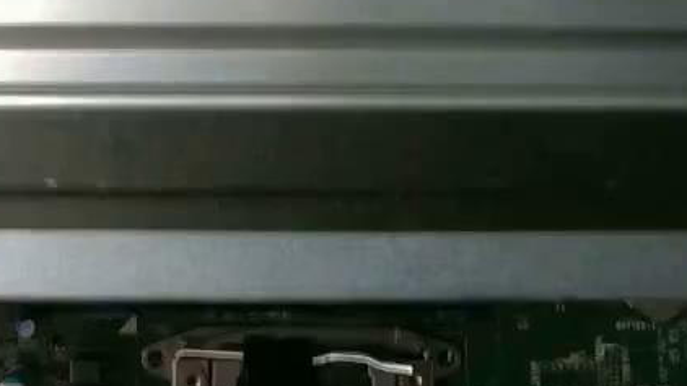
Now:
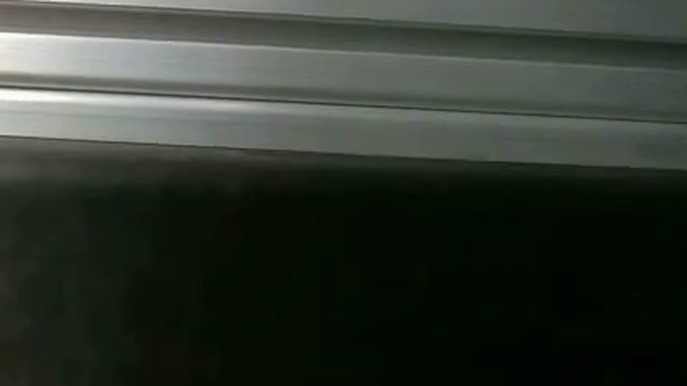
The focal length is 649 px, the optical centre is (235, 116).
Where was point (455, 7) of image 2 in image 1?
[518, 13]
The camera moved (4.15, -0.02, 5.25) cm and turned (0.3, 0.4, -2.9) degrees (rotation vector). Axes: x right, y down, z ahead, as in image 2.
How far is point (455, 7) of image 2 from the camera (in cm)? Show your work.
Same point in image 1: (518, 13)
Lens distortion: small
Corrected for the turn = (518, 13) rotated by (-0.3, -0.4, 2.9) degrees = (517, 31)
Shift in x = 517 - 455 = 62 px
Pixels from centre = 517 - 235 = 282 px
Depth = (focal length * move right - pixels from centre * move ahead) / shift = (649 * 4.15 - 282 * 5.25) / 62 = (2693.35 - 1480.5) / 62 = 1212.85 / 62 = 19.6 cm
